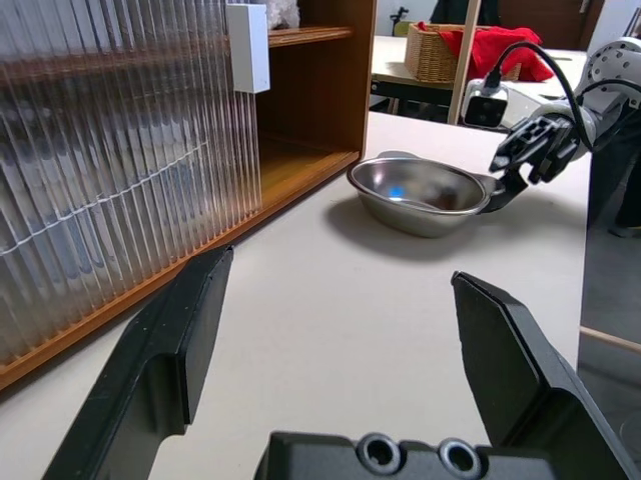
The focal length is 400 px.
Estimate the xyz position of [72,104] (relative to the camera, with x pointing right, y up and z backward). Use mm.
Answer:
(-130, 72, -205)

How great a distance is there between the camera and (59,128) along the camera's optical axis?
7.99 inches

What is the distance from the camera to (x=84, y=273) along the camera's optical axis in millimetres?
236

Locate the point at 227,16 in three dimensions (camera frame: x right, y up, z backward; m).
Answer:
(-0.062, 0.151, -0.262)

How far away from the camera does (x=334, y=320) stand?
272 mm

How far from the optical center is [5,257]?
198 millimetres

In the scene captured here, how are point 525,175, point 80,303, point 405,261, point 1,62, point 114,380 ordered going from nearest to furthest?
point 114,380, point 1,62, point 80,303, point 405,261, point 525,175

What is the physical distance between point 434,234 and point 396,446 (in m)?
0.320

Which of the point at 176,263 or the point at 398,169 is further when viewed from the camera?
the point at 398,169

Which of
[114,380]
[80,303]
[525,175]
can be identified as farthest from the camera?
[525,175]

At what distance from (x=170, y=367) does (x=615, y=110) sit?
1.520 ft

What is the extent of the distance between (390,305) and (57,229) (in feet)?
0.702

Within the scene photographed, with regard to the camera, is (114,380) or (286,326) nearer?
(114,380)

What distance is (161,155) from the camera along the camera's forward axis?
0.259 m

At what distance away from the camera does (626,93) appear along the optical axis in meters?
0.368

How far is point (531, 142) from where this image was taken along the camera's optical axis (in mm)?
359

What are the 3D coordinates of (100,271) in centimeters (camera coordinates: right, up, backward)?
(-13.7, -1.9, -24.4)

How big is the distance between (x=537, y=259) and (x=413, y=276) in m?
0.117

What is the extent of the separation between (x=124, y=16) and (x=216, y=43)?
6.8cm

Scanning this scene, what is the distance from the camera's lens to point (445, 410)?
0.210 m

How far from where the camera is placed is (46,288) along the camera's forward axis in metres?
0.220

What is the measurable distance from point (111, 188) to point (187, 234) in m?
0.071

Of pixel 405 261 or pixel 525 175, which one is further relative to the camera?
pixel 525 175
